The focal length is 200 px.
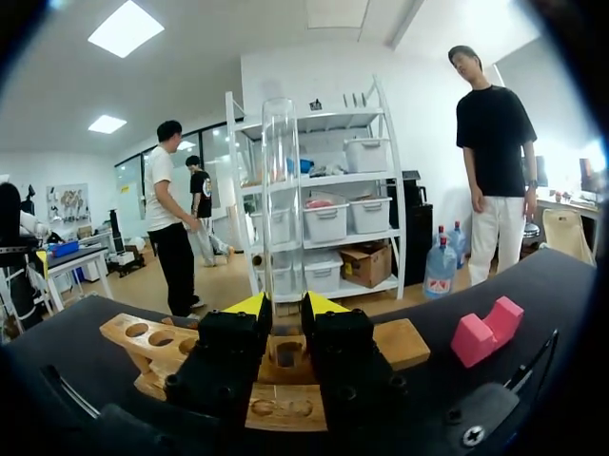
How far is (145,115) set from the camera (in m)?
2.556

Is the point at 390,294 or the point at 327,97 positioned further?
the point at 327,97

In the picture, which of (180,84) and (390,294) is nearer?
(390,294)

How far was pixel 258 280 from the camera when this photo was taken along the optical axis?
56.19 inches

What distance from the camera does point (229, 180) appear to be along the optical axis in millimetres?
3208

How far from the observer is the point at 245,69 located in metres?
1.635

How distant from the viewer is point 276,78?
1641 mm

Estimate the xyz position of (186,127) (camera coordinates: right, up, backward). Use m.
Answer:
(-2.031, 1.791, -3.146)

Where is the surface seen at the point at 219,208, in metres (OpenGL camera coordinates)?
(-1.269, 0.226, -3.325)

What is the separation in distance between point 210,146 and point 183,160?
64.4cm

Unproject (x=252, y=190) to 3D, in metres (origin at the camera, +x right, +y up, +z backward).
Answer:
(-0.270, 0.210, -1.329)

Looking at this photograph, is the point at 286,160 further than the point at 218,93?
No

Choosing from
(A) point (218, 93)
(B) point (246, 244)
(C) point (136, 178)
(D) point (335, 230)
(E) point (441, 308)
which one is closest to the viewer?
(E) point (441, 308)

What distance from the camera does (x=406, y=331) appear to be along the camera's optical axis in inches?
3.51

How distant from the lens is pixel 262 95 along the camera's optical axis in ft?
5.522

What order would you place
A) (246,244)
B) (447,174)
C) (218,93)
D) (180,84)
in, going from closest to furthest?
(246,244), (447,174), (180,84), (218,93)

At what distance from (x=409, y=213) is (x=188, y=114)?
12.367ft

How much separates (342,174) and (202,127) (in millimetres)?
3034

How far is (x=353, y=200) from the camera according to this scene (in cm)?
134.5

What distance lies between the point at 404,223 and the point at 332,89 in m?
1.403

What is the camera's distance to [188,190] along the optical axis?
10.903 ft

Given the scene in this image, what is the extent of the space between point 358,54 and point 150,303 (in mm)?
3501

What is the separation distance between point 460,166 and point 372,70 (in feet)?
4.507
